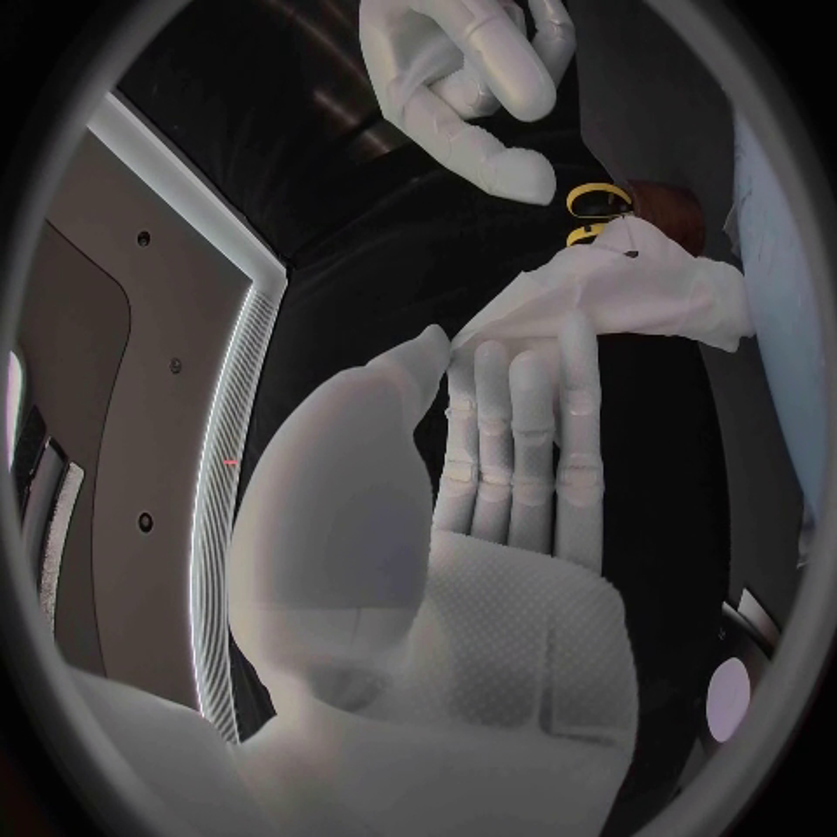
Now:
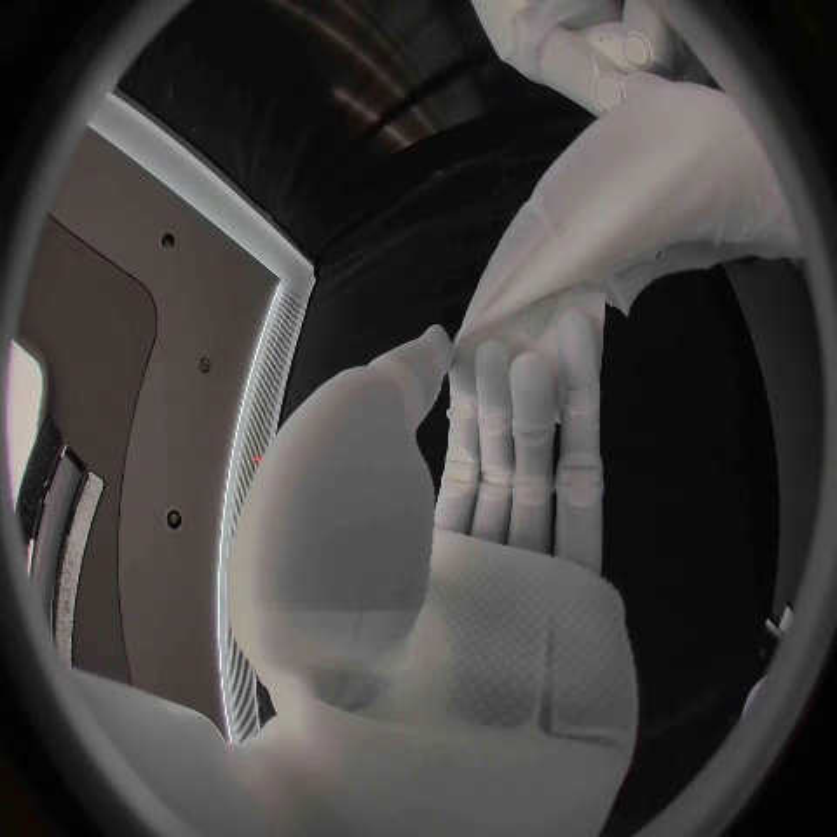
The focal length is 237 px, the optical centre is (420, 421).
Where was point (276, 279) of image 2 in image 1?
[248, 281]
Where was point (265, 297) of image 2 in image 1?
[237, 298]
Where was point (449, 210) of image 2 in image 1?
[418, 219]
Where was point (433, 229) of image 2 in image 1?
[402, 237]
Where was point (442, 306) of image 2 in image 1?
[407, 312]
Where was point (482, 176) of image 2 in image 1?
[451, 188]
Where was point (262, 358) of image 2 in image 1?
[232, 361]
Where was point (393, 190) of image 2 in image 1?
[366, 198]
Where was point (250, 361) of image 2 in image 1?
[221, 363]
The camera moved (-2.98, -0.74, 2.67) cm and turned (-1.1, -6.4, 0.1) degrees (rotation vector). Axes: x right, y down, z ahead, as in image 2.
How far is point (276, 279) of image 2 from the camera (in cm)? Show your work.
Match in image 1: (248, 281)
Lens distortion: too large to triangulate
Depth by eye ≈ 117.8 cm
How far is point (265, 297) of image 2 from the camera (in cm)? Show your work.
Match in image 1: (237, 298)
Lens distortion: too large to triangulate
Depth by eye ≈ 114.6 cm
